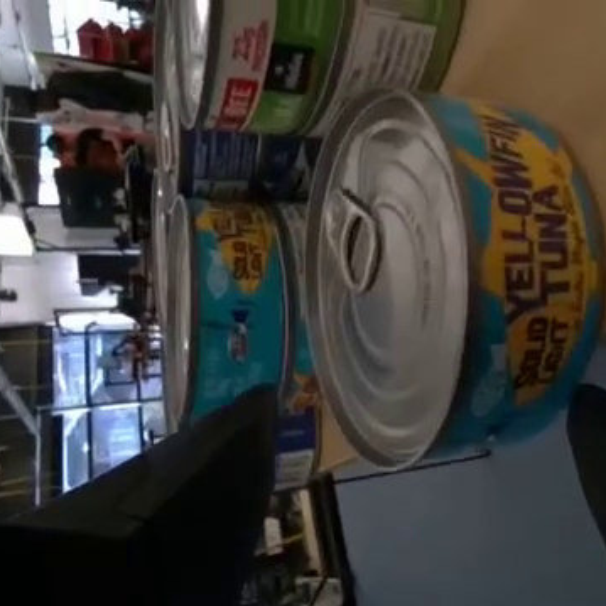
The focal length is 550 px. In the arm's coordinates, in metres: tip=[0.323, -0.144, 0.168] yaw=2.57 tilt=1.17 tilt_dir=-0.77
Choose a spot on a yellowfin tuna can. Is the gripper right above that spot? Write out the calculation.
Yellowfin tuna can: pixel (446, 277)
Going straight down, the gripper lands at: (448, 397)
Gap right in the picture ≈ 0.001 m
Gap up in the picture ≈ 0.024 m
Picture right, in the arm's axes = (cos(yaw), sin(yaw)) = (cos(2.57), sin(2.57)) = (-0.841, 0.541)
Picture up, in the arm's axes = (-sin(yaw), cos(yaw)) = (-0.541, -0.841)
Move = gap right * picture right + gap up * picture up = 0.001 * (-0.841, 0.541) + 0.024 * (-0.541, -0.841) = (-0.014, -0.020) m
Target = tip + move = (0.323, -0.144) + (-0.014, -0.020) = (0.309, -0.164) m
Length of the move = sqrt((-0.014)^2 + (-0.020)^2) = 0.024 m
Lined up (within 0.02 m)? 0.024 >= 0.02, so no
